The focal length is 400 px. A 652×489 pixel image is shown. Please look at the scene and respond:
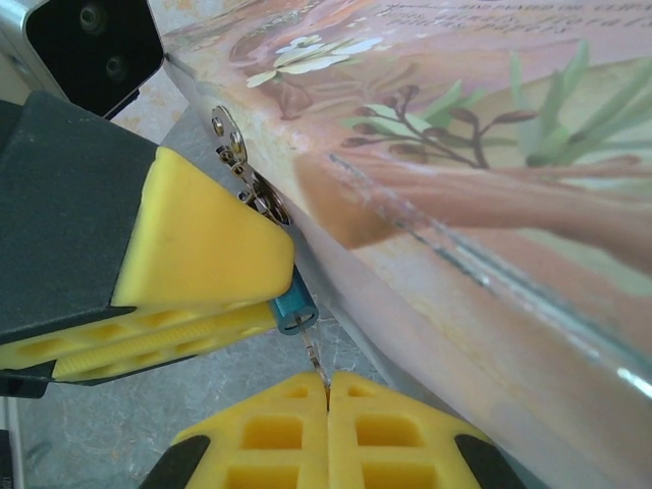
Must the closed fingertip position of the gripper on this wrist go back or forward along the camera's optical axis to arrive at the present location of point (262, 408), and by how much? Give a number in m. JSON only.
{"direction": "back", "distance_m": 0.020}

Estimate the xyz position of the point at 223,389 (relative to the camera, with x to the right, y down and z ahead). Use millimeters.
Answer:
(-67, 94, 250)

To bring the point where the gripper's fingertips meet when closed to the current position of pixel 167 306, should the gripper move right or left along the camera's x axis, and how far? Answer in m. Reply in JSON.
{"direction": "left", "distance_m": 0.032}

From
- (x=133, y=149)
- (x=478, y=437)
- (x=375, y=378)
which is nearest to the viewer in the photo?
(x=478, y=437)

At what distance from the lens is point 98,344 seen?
87 millimetres

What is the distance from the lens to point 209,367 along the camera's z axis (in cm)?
26.9

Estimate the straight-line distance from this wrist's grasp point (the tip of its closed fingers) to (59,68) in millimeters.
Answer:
124

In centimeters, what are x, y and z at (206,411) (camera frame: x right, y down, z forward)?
(-7.8, 10.7, 25.0)

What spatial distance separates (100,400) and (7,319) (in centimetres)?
31.9

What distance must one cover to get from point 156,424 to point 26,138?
0.247 m

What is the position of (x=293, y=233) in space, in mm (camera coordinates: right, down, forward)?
(-11, -2, 118)

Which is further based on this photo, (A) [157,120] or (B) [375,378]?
(A) [157,120]

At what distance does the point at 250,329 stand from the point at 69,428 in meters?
0.327

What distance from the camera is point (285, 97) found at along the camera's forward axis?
3.46 inches

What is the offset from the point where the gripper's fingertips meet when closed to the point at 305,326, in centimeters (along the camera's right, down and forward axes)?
(-0.7, -1.2, 1.3)

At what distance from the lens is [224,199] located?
3.49 inches

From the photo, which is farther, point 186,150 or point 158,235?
point 186,150

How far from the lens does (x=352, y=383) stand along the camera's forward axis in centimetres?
8.4

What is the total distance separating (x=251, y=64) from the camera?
11.0cm

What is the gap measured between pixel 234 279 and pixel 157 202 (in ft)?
0.073

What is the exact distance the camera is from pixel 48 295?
69 mm

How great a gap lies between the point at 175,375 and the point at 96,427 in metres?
0.093

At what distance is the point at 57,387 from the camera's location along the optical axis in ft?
1.264

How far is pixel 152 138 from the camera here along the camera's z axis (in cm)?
61.3

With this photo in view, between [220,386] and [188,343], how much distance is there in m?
0.157

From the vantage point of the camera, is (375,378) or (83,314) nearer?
(83,314)

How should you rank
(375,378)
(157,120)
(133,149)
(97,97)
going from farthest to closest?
(157,120)
(375,378)
(97,97)
(133,149)
